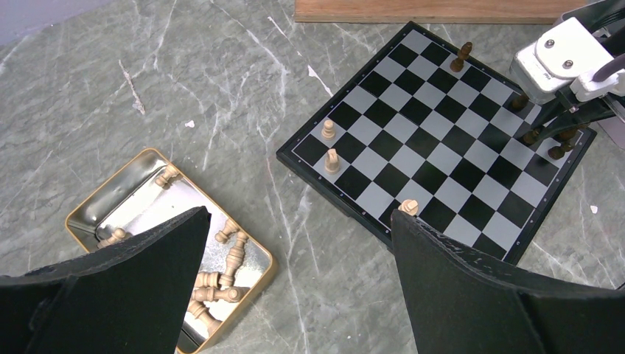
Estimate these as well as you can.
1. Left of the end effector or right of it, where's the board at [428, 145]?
Confirmed: right.
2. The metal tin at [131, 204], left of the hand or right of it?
Going by the photo, left.
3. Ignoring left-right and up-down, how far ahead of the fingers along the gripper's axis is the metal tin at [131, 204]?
5 in more.
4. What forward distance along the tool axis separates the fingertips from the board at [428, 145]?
Roughly 8 in.
